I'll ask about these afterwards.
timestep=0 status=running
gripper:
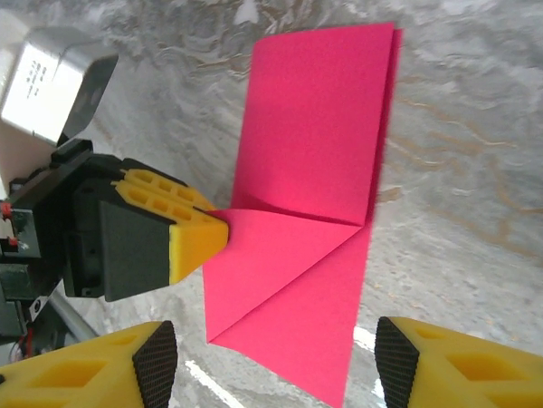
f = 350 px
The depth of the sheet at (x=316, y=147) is 0.191 meters.
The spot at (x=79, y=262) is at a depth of 0.178 meters.
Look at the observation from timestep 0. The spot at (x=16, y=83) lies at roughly 0.138 meters from the camera.
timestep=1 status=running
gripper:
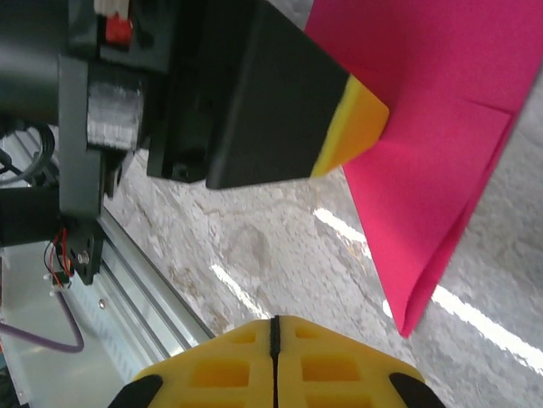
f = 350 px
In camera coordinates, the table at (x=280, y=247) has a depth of 0.187 meters.
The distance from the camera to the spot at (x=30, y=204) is 0.361 meters.
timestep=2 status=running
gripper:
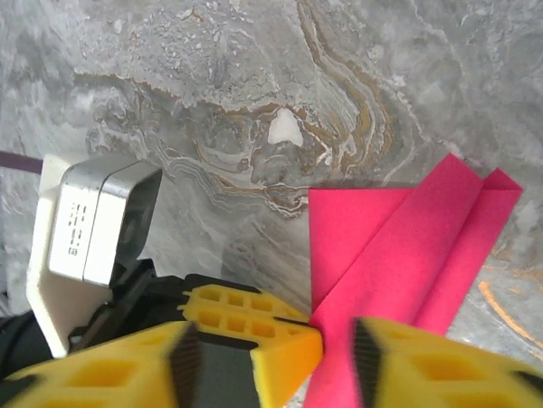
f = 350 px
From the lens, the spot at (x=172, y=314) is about 0.149 meters away.
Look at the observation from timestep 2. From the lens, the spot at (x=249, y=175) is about 0.191 meters away.
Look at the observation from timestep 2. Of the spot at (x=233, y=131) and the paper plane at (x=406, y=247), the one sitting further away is the spot at (x=233, y=131).
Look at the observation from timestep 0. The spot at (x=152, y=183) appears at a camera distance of 0.193 meters.
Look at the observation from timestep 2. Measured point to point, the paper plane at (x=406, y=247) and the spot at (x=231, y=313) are 0.080 meters apart.
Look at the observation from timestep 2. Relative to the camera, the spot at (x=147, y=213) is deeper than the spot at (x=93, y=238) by 0.026 meters.
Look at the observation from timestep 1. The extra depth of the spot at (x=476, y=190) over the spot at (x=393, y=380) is 0.060 meters.
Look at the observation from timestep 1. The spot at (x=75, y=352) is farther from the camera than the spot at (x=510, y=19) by 0.244 meters.
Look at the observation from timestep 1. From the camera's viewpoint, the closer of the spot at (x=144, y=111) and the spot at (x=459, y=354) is the spot at (x=144, y=111).
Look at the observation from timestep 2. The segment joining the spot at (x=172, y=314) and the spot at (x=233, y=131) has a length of 0.100 meters.
